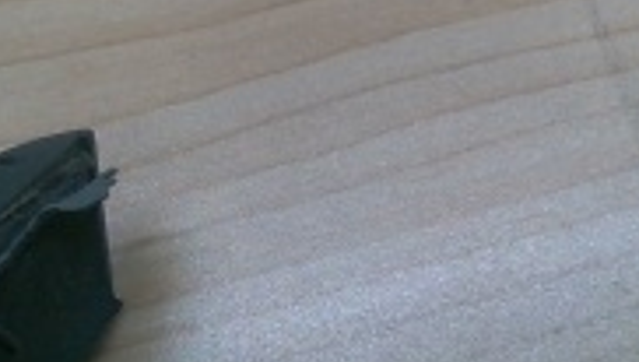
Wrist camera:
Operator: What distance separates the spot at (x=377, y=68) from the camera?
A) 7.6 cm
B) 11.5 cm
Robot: B
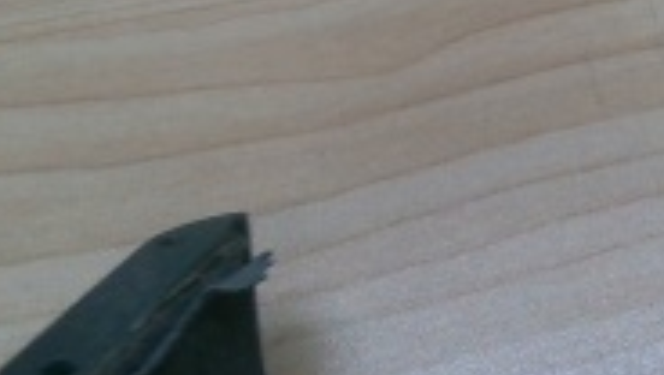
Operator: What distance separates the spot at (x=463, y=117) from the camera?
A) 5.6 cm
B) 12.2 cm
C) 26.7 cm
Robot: B
